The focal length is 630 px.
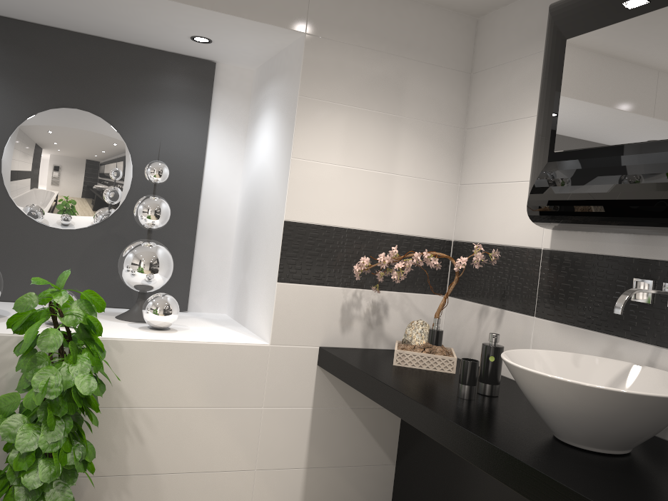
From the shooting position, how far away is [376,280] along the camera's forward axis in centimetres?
302

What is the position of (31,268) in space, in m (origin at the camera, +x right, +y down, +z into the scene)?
(-1.52, 0.09, 3.17)

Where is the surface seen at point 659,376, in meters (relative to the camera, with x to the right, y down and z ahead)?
(1.01, 0.39, 1.98)

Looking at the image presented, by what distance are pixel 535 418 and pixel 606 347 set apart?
40 cm

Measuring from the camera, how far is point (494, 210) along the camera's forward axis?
289 cm

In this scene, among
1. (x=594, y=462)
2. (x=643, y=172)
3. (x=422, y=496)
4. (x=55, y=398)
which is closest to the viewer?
(x=594, y=462)

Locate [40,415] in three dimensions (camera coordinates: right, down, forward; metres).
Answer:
(-1.00, 0.56, 2.16)

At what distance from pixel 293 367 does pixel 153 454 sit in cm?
69

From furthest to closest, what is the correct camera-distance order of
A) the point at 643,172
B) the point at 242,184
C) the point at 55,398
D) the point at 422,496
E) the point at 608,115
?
the point at 242,184 > the point at 422,496 > the point at 55,398 > the point at 608,115 > the point at 643,172

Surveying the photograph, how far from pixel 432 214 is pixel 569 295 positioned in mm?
877

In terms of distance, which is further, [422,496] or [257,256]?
[257,256]

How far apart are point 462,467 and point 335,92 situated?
1.71 meters

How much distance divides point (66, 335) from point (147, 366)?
0.38 metres

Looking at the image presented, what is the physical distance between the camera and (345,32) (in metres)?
2.87

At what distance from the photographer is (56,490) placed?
2.19 m

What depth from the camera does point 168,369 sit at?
2.66m

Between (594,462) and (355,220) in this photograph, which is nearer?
(594,462)

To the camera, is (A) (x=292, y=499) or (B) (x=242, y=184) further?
(B) (x=242, y=184)

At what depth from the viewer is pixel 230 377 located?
2771 mm

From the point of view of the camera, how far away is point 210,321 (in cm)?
328

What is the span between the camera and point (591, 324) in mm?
2312

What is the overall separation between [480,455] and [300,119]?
1.64 m

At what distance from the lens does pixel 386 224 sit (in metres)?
3.02
